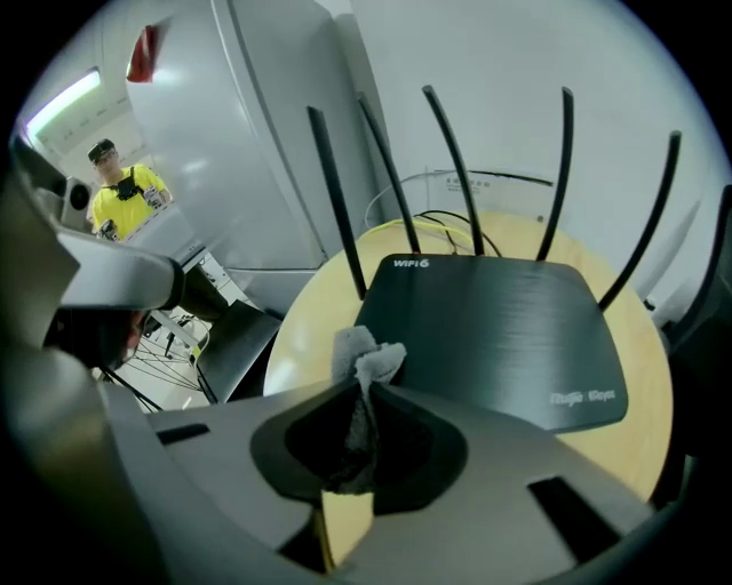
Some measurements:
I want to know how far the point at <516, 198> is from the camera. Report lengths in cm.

29.3 cm

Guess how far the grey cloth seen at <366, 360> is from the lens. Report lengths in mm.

116 mm

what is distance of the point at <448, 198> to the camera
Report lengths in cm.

40.3 cm

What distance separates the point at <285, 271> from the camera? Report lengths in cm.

42.1 cm

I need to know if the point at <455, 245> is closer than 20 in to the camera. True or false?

True

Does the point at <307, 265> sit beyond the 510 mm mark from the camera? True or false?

False

